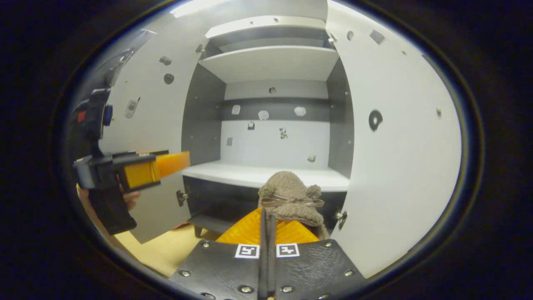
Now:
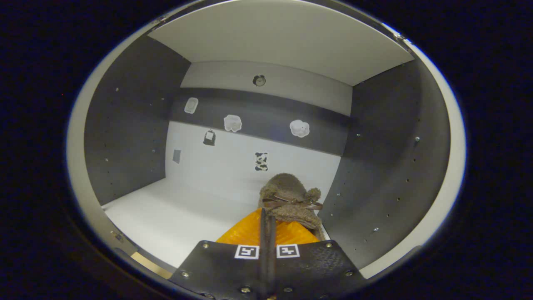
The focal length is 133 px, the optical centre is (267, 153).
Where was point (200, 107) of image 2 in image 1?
[241, 109]
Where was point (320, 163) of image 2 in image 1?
[317, 128]
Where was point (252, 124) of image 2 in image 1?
[274, 113]
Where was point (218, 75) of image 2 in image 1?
[247, 90]
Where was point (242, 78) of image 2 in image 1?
[262, 90]
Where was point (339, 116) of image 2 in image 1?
[321, 100]
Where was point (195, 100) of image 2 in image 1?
[238, 106]
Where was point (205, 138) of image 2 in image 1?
[248, 126]
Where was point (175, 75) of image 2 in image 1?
[220, 93]
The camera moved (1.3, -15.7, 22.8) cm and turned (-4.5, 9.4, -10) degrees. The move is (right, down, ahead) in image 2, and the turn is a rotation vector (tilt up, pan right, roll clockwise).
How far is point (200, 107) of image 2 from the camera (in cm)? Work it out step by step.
Match in image 1: (241, 109)
Lens distortion: too large to triangulate
Depth ≈ 30.1 cm
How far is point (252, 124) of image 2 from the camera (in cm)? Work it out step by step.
Match in image 1: (274, 113)
Lens distortion: too large to triangulate
Depth ≈ 30.8 cm
